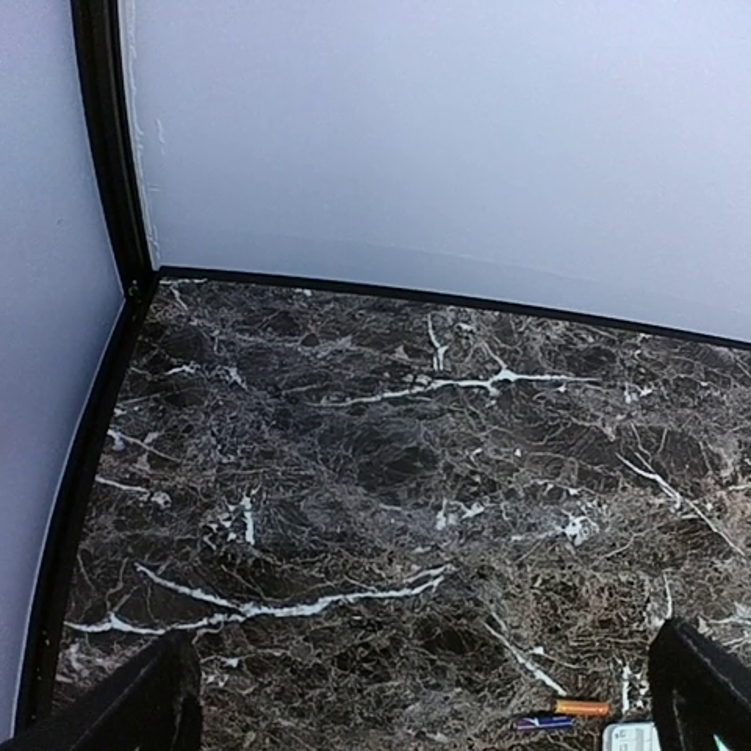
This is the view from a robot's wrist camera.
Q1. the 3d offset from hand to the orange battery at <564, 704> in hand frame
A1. 11 centimetres to the right, then 26 centimetres down, then 14 centimetres forward

